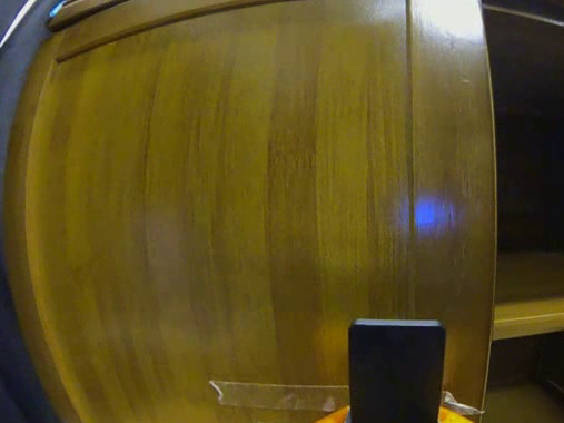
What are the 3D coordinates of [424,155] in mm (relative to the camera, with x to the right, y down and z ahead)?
(55, -27, 132)

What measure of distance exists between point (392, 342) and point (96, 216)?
0.503 ft

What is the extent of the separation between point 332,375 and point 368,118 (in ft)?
0.412

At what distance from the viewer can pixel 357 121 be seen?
140mm

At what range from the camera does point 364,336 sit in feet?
0.336

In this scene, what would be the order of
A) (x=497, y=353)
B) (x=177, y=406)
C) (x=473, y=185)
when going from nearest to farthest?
(x=473, y=185), (x=177, y=406), (x=497, y=353)

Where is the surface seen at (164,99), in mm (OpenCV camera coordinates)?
(-61, -62, 162)

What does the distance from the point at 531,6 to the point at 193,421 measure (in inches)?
12.98

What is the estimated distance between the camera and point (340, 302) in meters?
0.139

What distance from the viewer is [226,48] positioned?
0.156m

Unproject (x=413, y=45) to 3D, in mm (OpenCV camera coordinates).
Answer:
(51, -86, 136)

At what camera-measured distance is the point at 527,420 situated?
1.045ft

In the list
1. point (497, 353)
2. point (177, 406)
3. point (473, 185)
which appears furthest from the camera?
point (497, 353)

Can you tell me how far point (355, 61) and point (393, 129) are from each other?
0.132 feet

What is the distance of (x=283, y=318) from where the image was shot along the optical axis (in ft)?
0.477

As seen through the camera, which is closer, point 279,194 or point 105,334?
point 279,194

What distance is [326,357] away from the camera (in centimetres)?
14.0

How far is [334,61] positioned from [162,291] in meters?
0.138

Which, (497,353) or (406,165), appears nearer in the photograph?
(406,165)

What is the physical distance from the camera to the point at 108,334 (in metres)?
0.166

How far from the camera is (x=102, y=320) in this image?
16.7cm

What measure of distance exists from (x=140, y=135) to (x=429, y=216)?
0.141m

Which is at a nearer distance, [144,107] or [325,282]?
[325,282]
